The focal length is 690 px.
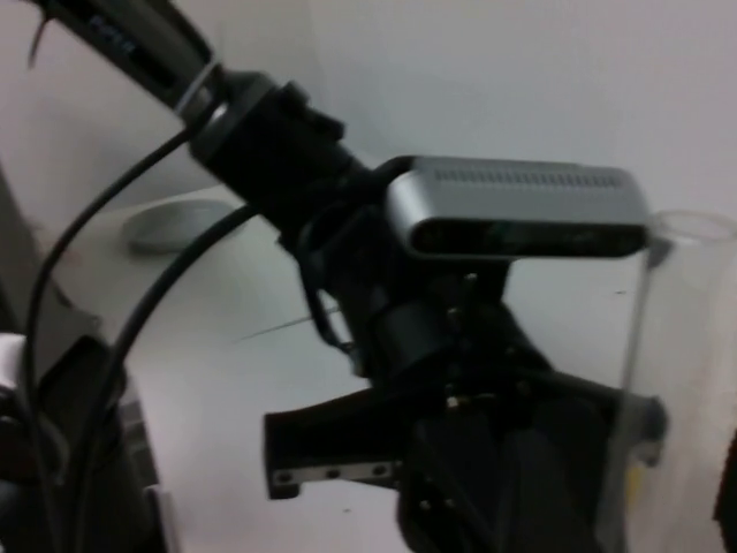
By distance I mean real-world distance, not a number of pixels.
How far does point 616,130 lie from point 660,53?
0.095m

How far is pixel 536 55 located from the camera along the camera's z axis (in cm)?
81.4

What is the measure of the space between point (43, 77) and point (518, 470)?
3.360ft

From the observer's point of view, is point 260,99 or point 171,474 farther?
point 171,474

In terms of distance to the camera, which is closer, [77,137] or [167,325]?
[167,325]

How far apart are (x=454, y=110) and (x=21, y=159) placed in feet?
2.040

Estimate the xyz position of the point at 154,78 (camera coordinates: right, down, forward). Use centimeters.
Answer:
(-9.2, -9.3, 31.7)

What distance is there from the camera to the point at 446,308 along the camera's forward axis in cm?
25.9

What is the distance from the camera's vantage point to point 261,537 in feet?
1.547

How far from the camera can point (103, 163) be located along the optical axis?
3.428 feet

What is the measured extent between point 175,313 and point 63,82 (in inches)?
17.00

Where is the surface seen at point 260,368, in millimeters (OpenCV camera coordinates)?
(-92, 78, 649)

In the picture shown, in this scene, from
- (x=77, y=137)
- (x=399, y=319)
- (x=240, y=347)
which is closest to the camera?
(x=399, y=319)

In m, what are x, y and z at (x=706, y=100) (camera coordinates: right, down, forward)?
(0.329, -0.174, 0.665)

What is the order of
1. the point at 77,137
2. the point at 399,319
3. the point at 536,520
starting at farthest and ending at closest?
the point at 77,137 > the point at 399,319 > the point at 536,520

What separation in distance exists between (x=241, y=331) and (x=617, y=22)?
0.494 metres

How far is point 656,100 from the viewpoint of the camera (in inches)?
27.85

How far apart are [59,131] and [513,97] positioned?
63.4 centimetres

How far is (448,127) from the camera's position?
1.003m

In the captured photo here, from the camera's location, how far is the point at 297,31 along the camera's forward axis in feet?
3.754

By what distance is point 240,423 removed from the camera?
0.581 metres

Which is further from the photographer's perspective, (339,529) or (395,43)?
(395,43)

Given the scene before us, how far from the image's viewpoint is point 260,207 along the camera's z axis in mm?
324
